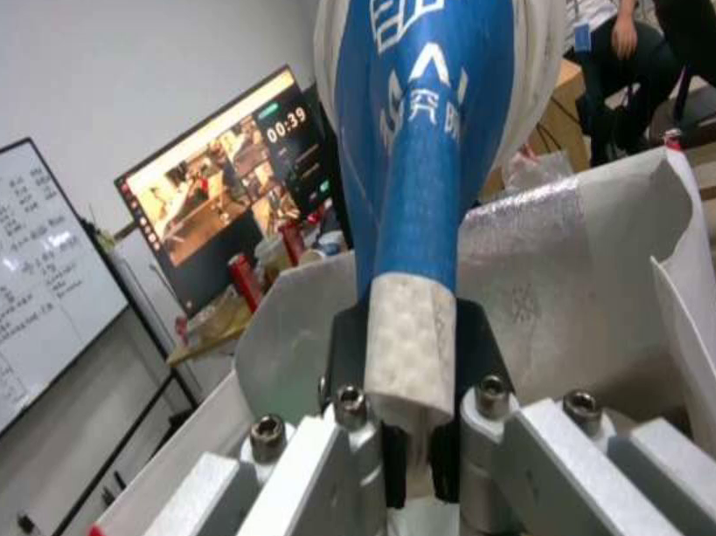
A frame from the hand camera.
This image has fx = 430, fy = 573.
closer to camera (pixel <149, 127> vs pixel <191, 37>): pixel <149, 127>
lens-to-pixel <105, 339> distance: 2.7 m
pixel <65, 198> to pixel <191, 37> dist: 1.9 m
